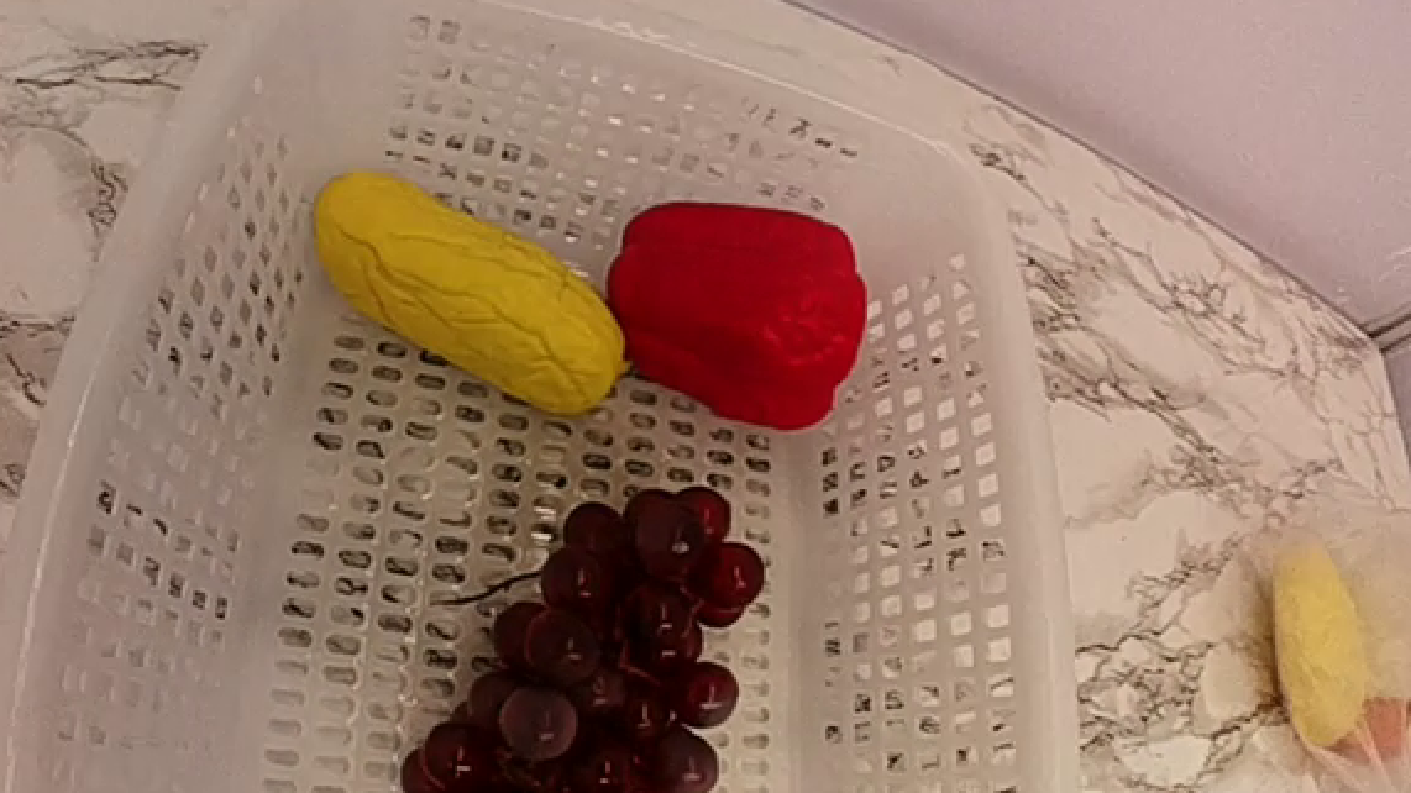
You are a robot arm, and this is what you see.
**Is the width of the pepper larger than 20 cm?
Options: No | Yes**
No

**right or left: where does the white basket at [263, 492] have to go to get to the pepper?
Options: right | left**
right

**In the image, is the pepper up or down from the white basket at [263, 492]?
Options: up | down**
up

